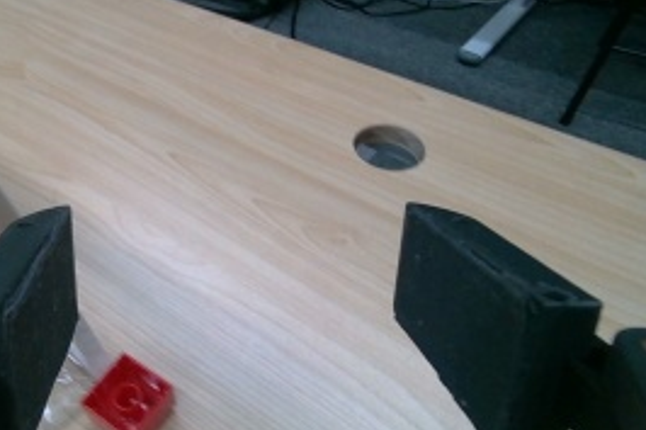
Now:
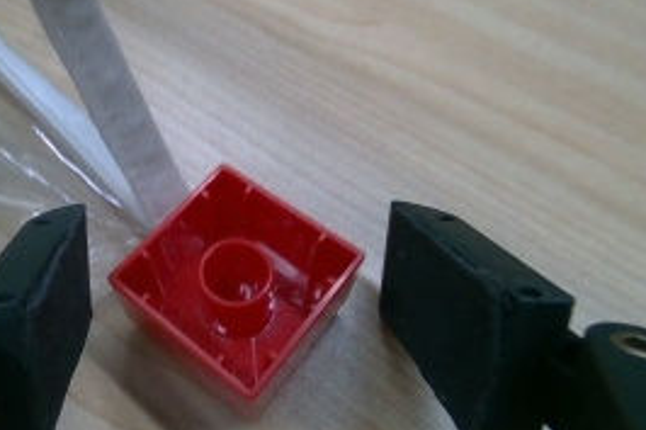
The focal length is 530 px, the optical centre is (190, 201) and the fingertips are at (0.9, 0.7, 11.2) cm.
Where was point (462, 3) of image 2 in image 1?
[244, 250]
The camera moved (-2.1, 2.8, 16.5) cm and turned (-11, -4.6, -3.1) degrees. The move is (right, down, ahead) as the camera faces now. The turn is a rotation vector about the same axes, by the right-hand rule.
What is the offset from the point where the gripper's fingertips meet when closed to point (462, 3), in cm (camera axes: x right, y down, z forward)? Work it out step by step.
In image 1: (244, 250)
Lens distortion: small
With the camera's turn undone = (244, 250) rotated by (11, 4.6, 3.1) degrees = (288, 152)
Parallax in x = 288 − 462 = -174 px
Pixels from centre = 288 − 190 = 98 px
Depth = (focal length × move right − pixels from centre × move ahead) ÷ parallax = (530 × (-2.1) − 98 × 16.5) ÷ (-174) = (-1113 − 1617) ÷ (-174) = -2730 ÷ (-174) = 15.7 cm
Right of the camera = (x − centre x) × depth ÷ focal length = (462 − 190) × 15.7 ÷ 530 = 8.1 cm
Down from the camera = (y − centre y) × depth ÷ focal length = (3 − 201) × 15.7 ÷ 530 = -5.9 cm
Offset = (right, down, depth) − fingertips = (8.1, -5.9, 15.7) − (0.9, 0.7, 11.2) = (7.2, -6.6, 4.5) cm
Would the fingertips close on that exact spot? no
